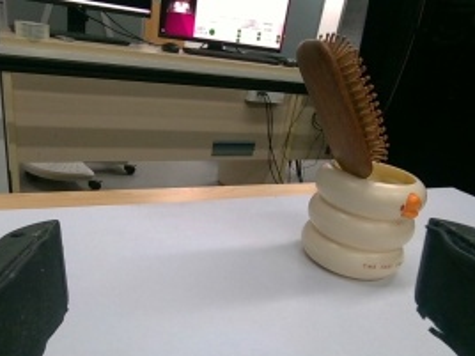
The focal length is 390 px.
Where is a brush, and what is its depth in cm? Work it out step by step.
Pixel: (330, 61)
Opposite edges: (321, 40), (371, 169)
Apparent size = √((371 - 321)² + (169 - 40)²) = 138 px
Physical size ≈ 11.4 cm
Depth = focal length × physical size / apparent size = 390 × 11.4 / 138 = 32.2 cm
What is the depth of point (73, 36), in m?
1.461
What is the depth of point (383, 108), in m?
1.466
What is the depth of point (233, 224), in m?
0.451
